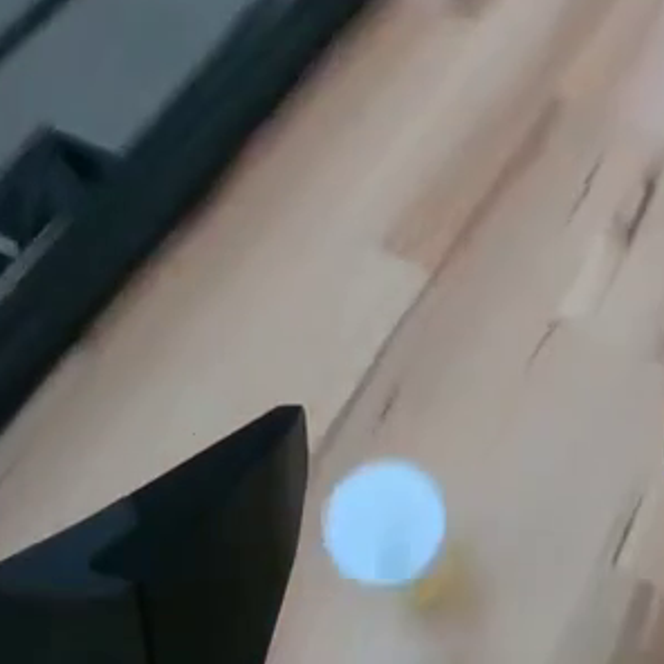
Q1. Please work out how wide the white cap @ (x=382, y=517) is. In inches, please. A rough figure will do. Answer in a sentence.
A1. In reality, the white cap @ (x=382, y=517) is 1 inch wide.

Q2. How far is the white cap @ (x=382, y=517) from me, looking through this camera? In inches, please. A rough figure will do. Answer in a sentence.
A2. The white cap @ (x=382, y=517) sits 6 inches from the camera.

